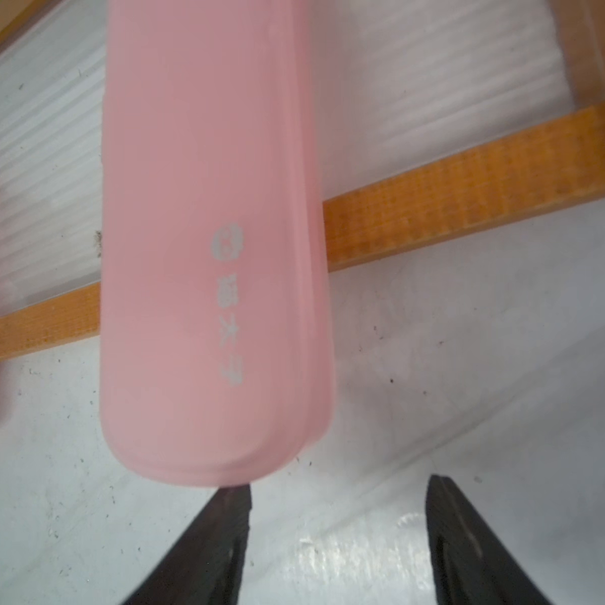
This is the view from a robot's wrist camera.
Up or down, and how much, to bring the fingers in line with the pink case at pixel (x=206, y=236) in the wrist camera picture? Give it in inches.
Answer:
2.3 inches up
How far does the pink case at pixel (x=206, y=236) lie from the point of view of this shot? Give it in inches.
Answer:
4.0 inches
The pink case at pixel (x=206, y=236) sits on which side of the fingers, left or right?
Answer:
left
